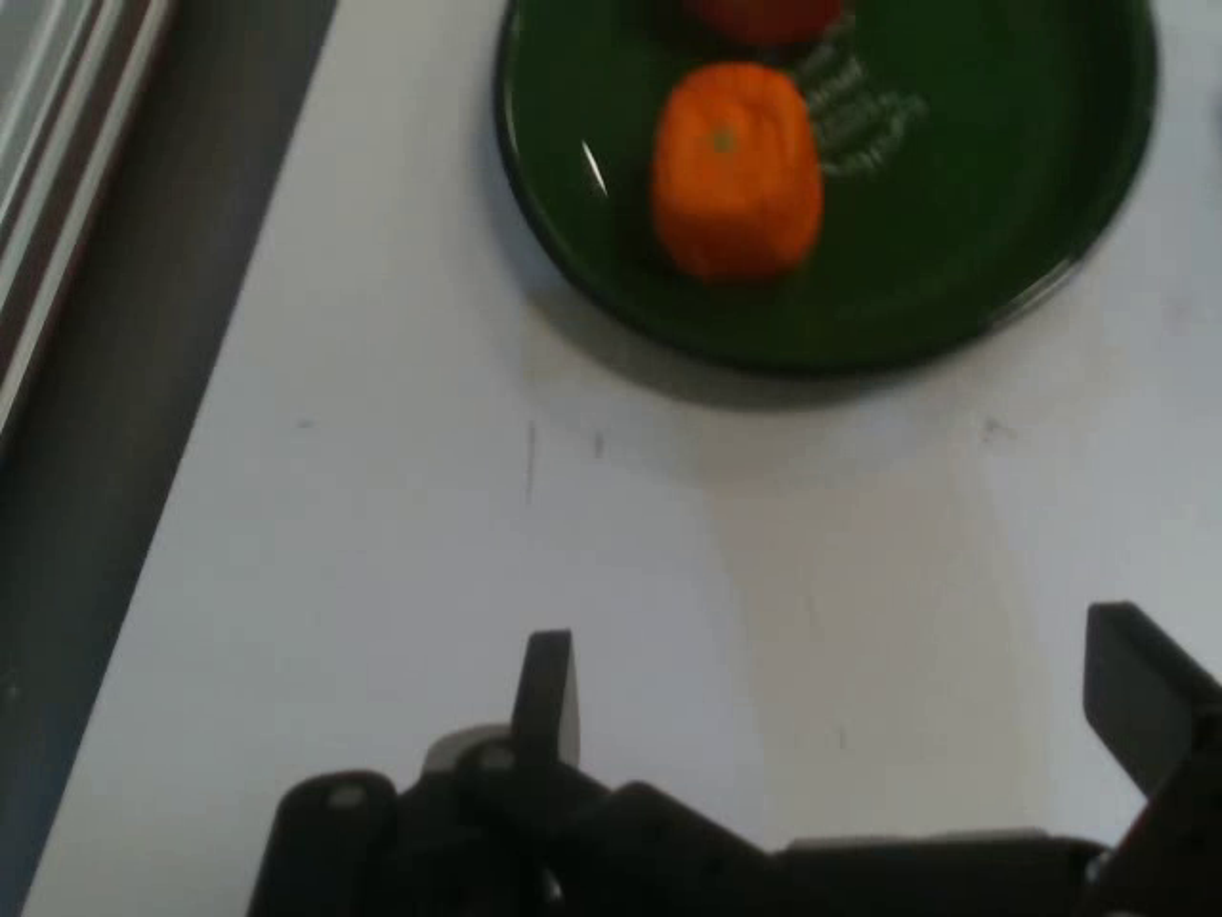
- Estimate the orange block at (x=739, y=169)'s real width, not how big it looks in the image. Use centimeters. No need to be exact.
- Maybe 6 centimeters.
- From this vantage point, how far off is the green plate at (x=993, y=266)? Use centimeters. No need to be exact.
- It's 39 centimeters away.
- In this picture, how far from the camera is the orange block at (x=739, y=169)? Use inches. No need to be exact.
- Estimated at 15 inches.
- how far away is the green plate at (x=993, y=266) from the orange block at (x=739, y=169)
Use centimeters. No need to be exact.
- ~9 centimeters
